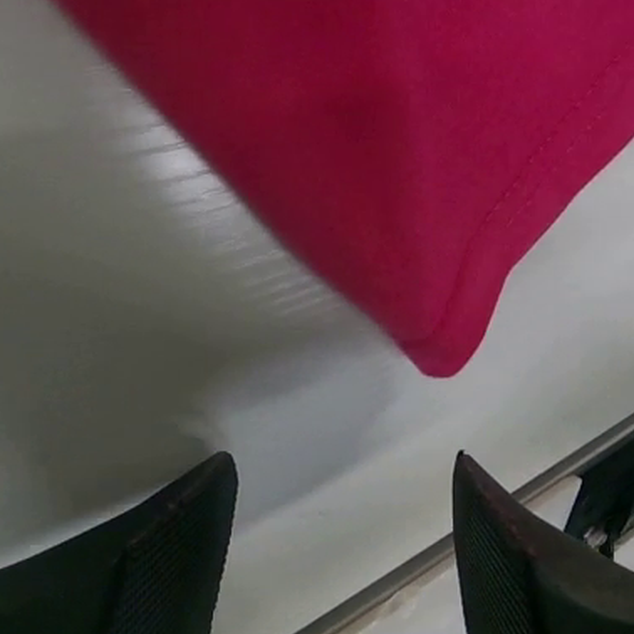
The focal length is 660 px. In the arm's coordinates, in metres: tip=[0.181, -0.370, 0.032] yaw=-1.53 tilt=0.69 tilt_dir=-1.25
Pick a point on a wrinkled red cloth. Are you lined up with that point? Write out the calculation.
Wrinkled red cloth: pixel (408, 128)
Spot straight below the gripper: (295, 421)
Offset right in the picture: about 0.030 m
Offset up in the picture: about 0.065 m
Picture right, in the arm's axes = (cos(yaw), sin(yaw)) = (cos(-1.53), sin(-1.53)) = (0.041, -0.999)
Picture up, in the arm's axes = (-sin(yaw), cos(yaw)) = (0.999, 0.041)
Move = offset right * picture right + offset up * picture up = 0.030 * (0.041, -0.999) + 0.065 * (0.999, 0.041) = (0.066, -0.027) m
New position = tip + move = (0.181, -0.370) + (0.066, -0.027) = (0.247, -0.397) m
Distance to move = sqrt(0.066^2 + (-0.027)^2) = 0.071 m
Lined up (within 0.02 m)? 0.071 >= 0.02, so no
